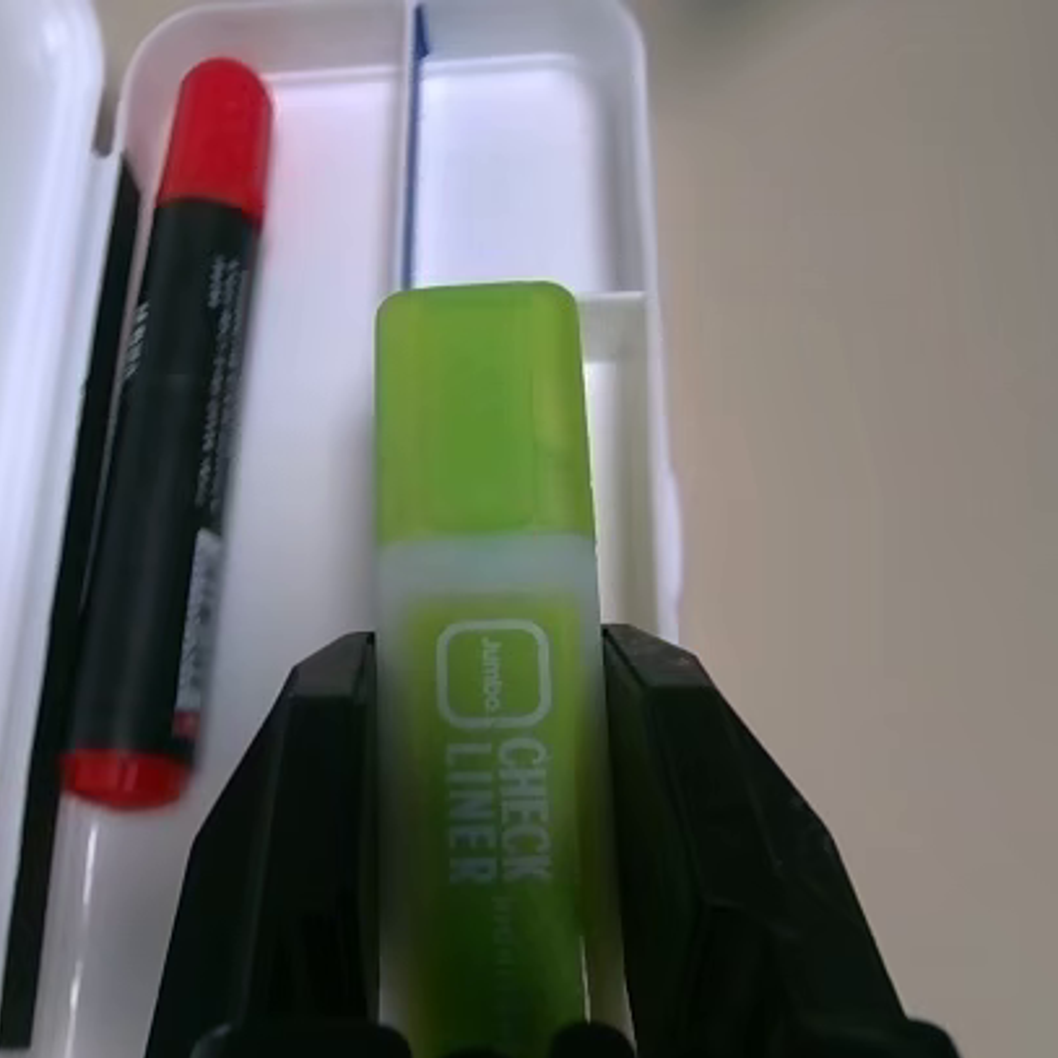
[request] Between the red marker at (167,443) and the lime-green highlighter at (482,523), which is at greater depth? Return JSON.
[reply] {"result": "red marker"}
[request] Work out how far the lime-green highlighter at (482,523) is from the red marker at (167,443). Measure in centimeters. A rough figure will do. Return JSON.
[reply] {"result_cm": 6}
